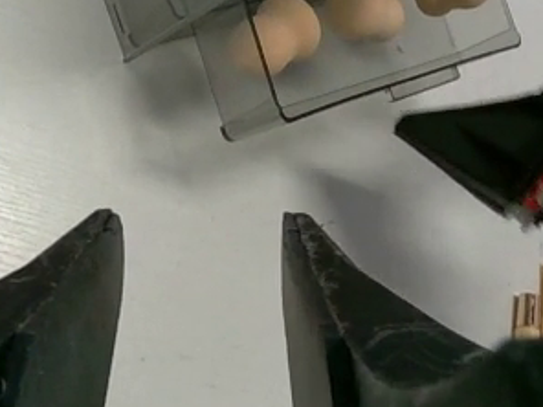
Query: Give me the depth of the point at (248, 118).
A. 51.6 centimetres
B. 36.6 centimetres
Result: B. 36.6 centimetres
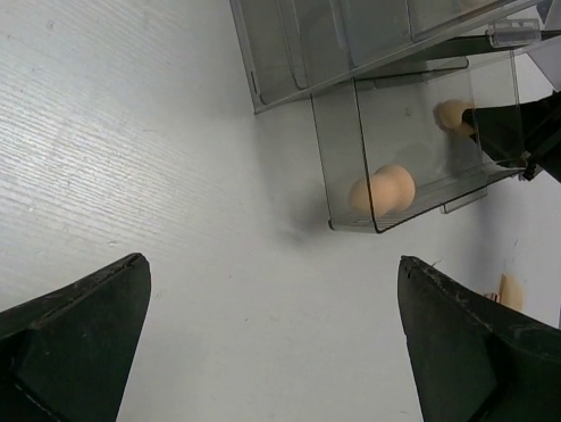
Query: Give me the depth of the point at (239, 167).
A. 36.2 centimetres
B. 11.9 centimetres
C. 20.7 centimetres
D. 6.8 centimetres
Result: A. 36.2 centimetres
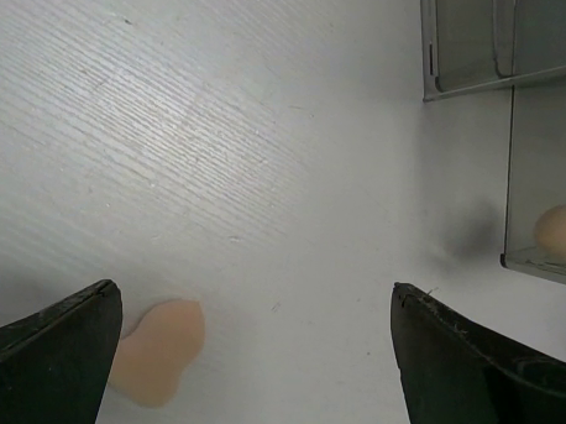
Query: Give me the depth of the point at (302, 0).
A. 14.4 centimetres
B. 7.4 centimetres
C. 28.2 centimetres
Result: C. 28.2 centimetres
